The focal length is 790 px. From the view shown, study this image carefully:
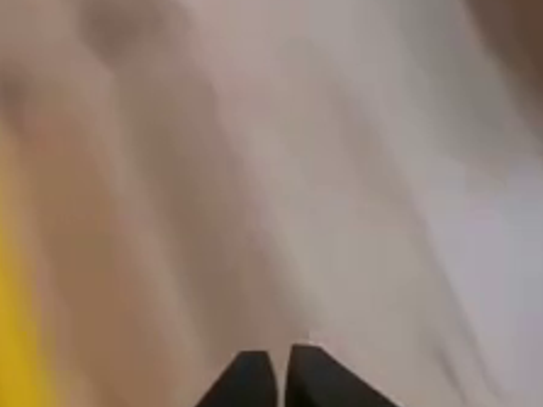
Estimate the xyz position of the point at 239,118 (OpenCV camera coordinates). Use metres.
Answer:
(-0.012, -0.030, 0.282)

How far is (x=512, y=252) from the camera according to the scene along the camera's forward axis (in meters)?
0.262

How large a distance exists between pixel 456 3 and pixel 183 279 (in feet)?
0.437

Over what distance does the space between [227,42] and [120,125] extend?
1.94 inches

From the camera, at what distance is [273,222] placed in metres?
0.274

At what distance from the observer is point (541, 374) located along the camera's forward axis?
0.834ft

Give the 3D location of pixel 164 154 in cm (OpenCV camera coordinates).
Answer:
(-3.9, -1.7, 28.3)

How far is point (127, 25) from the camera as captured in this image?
29.4 centimetres

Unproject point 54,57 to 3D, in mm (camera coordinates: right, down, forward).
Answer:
(-83, -55, 296)

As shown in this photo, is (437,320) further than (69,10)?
No

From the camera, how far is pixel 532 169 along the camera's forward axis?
0.266 m

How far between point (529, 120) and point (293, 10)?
0.089 m

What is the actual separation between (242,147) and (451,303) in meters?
0.089

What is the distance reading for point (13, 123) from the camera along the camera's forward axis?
293 millimetres

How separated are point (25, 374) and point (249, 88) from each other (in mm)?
125

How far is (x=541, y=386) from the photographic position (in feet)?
0.832

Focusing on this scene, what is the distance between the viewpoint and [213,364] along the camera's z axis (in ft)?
0.878

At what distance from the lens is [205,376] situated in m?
0.267

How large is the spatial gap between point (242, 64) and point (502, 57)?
89mm
